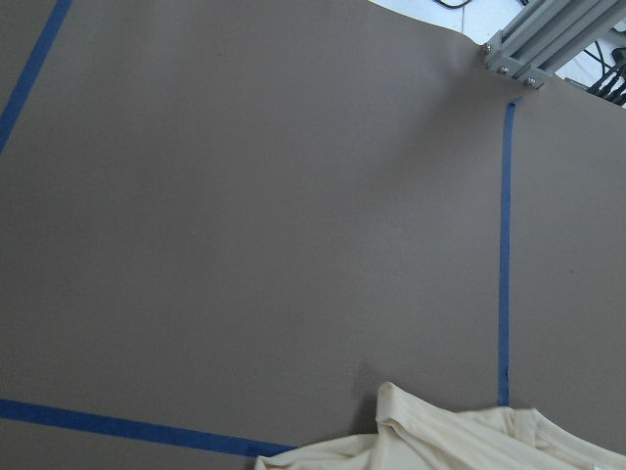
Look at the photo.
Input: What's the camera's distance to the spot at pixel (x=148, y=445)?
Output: That's 27.4 cm.
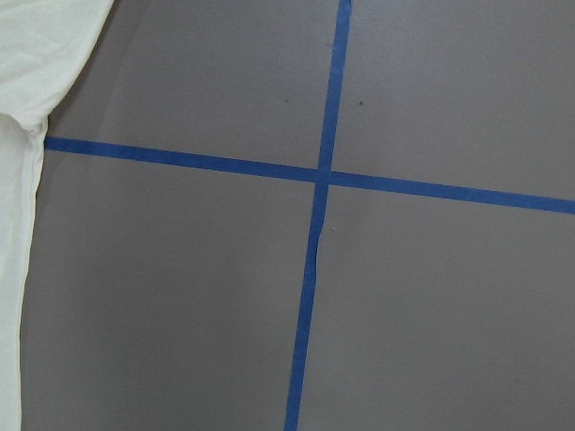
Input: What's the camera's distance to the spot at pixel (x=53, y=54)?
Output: That's 30.5 cm.
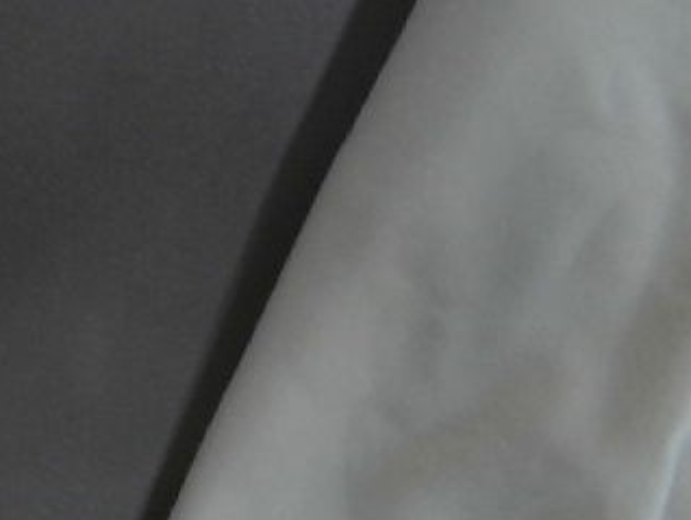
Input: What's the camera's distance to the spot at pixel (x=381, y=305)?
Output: That's 16.4 cm.
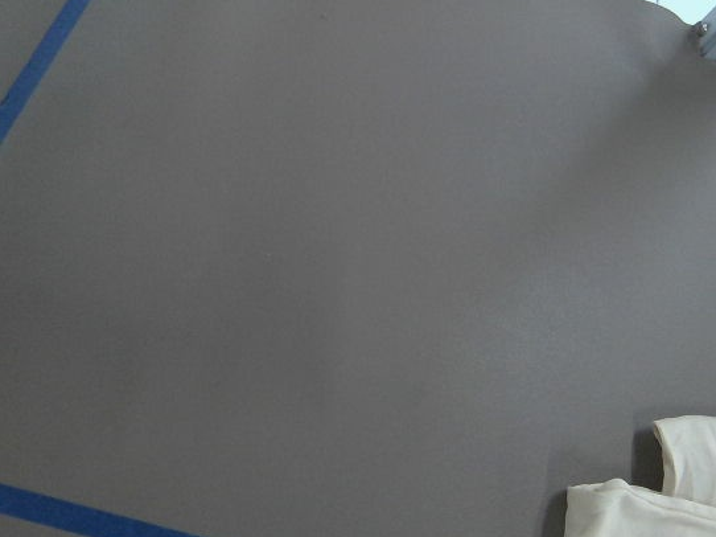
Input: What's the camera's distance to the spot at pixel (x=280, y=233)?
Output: That's 29.9 cm.
